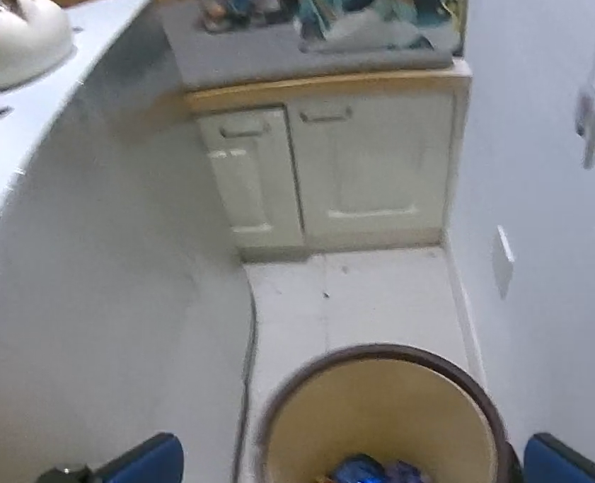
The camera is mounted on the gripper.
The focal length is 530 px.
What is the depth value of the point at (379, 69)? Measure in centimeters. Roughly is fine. 100
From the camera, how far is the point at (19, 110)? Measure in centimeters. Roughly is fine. 57
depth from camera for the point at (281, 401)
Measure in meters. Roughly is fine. 0.52
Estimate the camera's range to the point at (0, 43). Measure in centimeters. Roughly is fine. 59
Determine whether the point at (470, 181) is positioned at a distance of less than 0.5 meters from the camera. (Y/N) N
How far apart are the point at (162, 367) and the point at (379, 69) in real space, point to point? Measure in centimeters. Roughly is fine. 69
